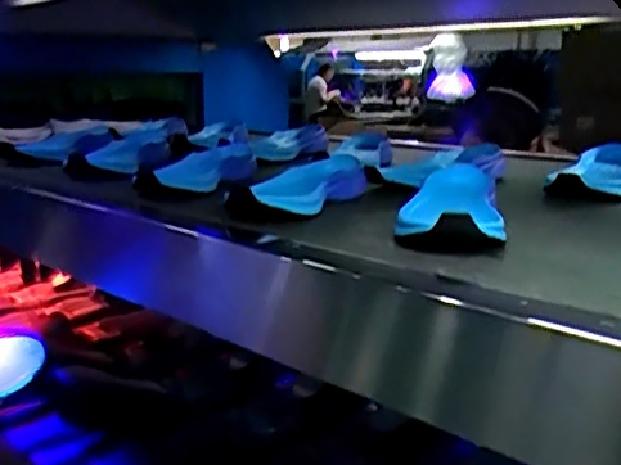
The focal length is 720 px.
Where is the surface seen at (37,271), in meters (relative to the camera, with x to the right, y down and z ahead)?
(-0.790, 0.114, 2.049)

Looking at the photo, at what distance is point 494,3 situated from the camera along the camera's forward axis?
1.821 meters

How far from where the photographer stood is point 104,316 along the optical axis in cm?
189.2

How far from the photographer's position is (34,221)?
3.694 feet

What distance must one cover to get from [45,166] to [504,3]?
1.225 meters

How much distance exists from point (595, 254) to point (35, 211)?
0.810 metres

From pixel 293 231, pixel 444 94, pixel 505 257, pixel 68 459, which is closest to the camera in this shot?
pixel 505 257

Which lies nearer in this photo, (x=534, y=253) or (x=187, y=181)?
(x=534, y=253)

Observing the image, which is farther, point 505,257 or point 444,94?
point 444,94

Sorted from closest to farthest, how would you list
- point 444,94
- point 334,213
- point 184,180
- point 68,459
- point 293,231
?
point 293,231 < point 334,213 < point 184,180 < point 68,459 < point 444,94

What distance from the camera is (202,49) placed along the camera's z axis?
185.2cm

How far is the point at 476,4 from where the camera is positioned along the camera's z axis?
1799mm

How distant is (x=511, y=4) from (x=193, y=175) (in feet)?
4.055

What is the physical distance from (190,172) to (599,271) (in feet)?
1.730

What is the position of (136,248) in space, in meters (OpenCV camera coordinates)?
(-0.237, 0.022, 0.975)

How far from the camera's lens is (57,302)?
1906mm

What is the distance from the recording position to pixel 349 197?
871 mm

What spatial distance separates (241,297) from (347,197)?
25.0cm

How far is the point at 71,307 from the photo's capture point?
6.279ft

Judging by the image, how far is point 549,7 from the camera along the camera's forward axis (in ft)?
6.372

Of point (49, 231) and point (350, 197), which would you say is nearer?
point (350, 197)

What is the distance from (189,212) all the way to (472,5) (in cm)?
116.2

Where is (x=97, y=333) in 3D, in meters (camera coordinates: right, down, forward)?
(-0.523, 0.248, 1.742)
